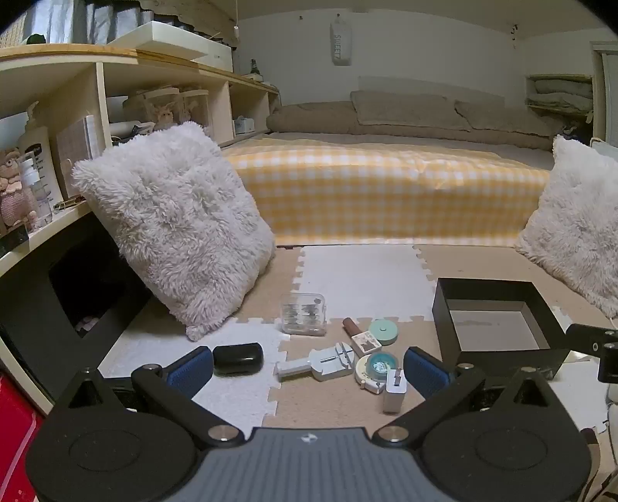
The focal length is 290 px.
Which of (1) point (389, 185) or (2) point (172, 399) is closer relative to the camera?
(2) point (172, 399)

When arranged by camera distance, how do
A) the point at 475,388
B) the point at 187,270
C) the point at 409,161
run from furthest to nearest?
the point at 409,161 → the point at 187,270 → the point at 475,388

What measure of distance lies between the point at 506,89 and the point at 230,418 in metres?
2.589

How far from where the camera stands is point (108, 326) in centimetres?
44.1

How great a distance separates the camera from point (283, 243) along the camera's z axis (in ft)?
2.469

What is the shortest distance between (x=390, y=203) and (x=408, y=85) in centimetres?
162.5

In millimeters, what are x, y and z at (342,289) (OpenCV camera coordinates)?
(68, 17, 572)

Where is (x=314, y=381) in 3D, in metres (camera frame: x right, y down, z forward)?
(0.009, 0.140, 0.384)

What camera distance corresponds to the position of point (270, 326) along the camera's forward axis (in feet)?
1.598

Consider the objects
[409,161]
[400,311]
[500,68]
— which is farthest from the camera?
[500,68]

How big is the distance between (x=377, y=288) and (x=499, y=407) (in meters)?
0.510

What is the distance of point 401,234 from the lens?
71.1 cm

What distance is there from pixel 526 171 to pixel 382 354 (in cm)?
64.7

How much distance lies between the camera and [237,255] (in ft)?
1.698

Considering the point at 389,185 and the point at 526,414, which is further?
the point at 389,185

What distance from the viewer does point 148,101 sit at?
593 mm

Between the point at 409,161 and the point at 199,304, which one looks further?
the point at 409,161

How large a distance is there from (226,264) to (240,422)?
26.9cm

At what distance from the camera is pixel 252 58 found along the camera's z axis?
157.6 centimetres

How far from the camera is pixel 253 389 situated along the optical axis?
376 mm

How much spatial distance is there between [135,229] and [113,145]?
27.8 centimetres

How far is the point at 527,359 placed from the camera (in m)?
0.294

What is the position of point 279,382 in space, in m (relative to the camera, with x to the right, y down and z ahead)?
(-0.040, 0.143, 0.385)
